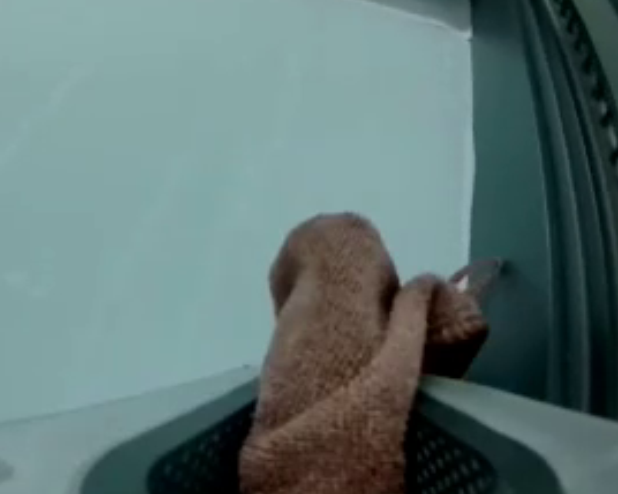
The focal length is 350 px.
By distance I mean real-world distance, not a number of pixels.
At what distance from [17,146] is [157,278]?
0.367ft

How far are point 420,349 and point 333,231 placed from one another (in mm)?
39

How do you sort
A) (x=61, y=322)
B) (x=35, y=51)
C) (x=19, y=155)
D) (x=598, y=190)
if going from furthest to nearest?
(x=35, y=51)
(x=19, y=155)
(x=61, y=322)
(x=598, y=190)

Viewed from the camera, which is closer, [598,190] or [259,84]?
[598,190]

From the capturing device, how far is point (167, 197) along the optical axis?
15.0 centimetres

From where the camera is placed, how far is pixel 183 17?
19.3 centimetres

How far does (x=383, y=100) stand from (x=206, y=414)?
176mm

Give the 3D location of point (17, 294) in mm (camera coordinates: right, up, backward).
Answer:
(-124, -24, -127)

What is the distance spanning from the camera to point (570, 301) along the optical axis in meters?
0.098

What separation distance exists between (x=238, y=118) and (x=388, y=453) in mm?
158

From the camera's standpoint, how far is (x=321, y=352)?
0.080 meters

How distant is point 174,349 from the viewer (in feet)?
0.425

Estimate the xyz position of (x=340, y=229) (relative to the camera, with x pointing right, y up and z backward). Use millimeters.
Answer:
(9, 5, -97)

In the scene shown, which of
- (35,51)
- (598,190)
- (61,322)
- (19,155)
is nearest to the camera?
(598,190)

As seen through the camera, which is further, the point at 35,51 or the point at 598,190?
the point at 35,51

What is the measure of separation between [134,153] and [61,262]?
2.38 inches

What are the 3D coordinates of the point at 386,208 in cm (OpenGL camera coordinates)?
(3.6, 1.7, -16.0)

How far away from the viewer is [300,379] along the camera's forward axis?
78mm

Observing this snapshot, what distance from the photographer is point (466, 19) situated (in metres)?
0.228

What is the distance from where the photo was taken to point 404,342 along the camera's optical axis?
8.3 cm

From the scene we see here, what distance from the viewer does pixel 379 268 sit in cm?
9.4

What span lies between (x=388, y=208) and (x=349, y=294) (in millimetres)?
83

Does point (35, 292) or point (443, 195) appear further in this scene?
point (443, 195)
